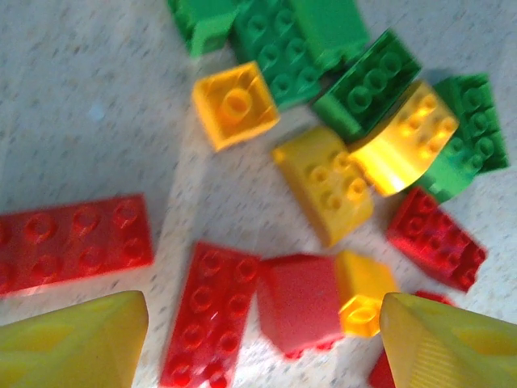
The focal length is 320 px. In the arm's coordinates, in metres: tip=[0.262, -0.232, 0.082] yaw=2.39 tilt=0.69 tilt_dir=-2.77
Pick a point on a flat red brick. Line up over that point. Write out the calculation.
Flat red brick: at (208, 323)
Where the gripper would land: (225, 284)
Offset right in the image ≈ -0.007 m
Offset up in the image ≈ -0.016 m
Image right, in the arm's axes = (cos(yaw), sin(yaw)) = (cos(2.39), sin(2.39)) = (-0.731, 0.683)
Image up, in the arm's axes = (-sin(yaw), cos(yaw)) = (-0.683, -0.731)
Move = offset right × image right + offset up × image up = -0.007 × (-0.731, 0.683) + (-0.016) × (-0.683, -0.731) = (0.016, 0.007) m
Goal = tip + move = (0.262, -0.232) + (0.016, 0.007) = (0.278, -0.225) m
Length of the move = √(0.016² + 0.007²) = 0.017 m
Lined up before the move (within 0.02 m)? 0.017 < 0.02, so yes
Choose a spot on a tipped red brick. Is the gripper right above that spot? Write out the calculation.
Tipped red brick: at (300, 303)
Where the gripper would land: (225, 284)
Offset right in the image ≈ 0.032 m
Offset up in the image ≈ -0.007 m
Image right, in the arm's axes = (cos(yaw), sin(yaw)) = (cos(2.39), sin(2.39)) = (-0.731, 0.683)
Image up, in the arm's axes = (-sin(yaw), cos(yaw)) = (-0.683, -0.731)
Move = offset right × image right + offset up × image up = 0.032 × (-0.731, 0.683) + (-0.007) × (-0.683, -0.731) = (-0.019, 0.027) m
Goal = tip + move = (0.262, -0.232) + (-0.019, 0.027) = (0.243, -0.205) m
Length of the move = √((-0.019)² + 0.027²) = 0.033 m
Lined up (within 0.02 m)? 0.033 ≥ 0.02, so no
